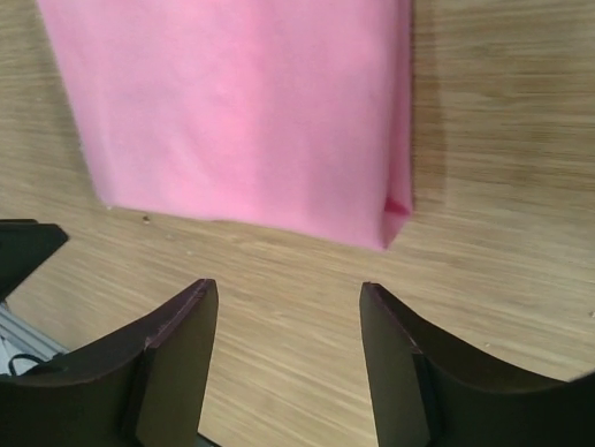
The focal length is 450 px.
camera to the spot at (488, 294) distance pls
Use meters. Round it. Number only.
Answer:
0.19
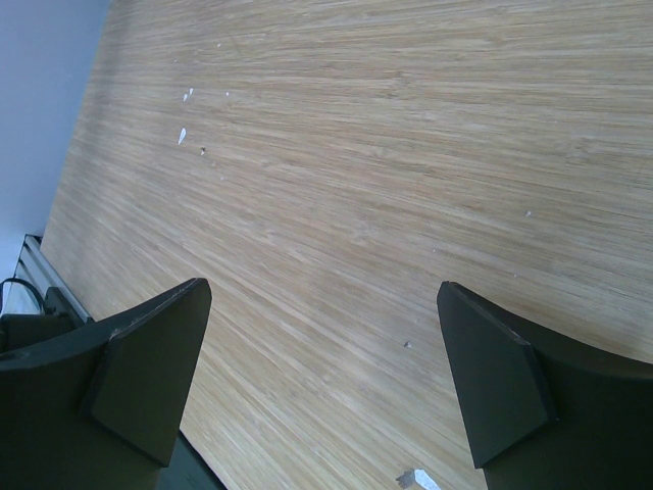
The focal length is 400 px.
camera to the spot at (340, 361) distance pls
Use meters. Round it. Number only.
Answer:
0.22
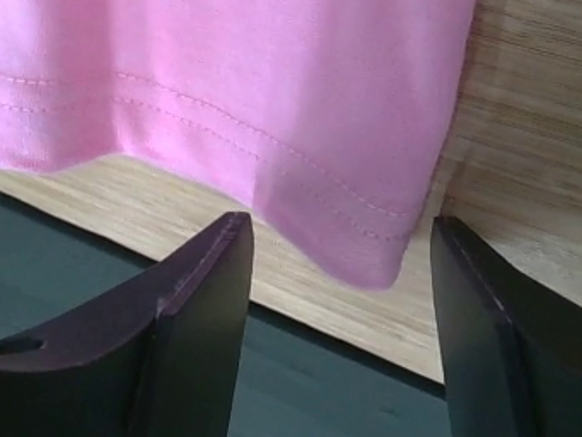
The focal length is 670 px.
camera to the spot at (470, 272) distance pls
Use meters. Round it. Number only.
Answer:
0.11
